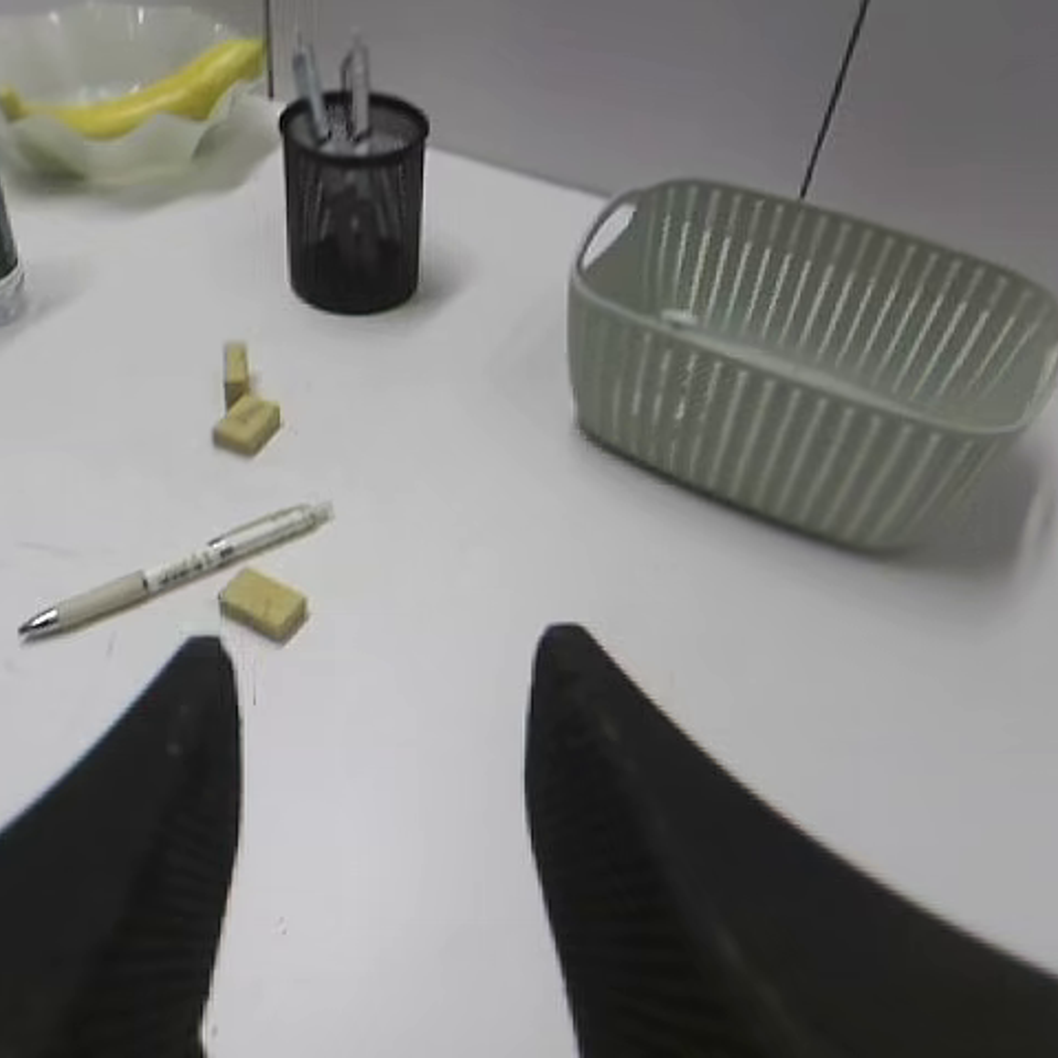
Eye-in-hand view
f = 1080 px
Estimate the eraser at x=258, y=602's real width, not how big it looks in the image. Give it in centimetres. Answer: The eraser at x=258, y=602: about 2.2 centimetres.
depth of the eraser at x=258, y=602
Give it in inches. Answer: It's roughly 17.6 inches from the lens.
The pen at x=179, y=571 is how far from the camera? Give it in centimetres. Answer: 46.5 centimetres from the camera.
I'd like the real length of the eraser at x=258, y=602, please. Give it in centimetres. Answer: I make the eraser at x=258, y=602 about 3.5 centimetres.
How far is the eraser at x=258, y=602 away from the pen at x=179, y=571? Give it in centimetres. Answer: They're about 4.2 centimetres apart.
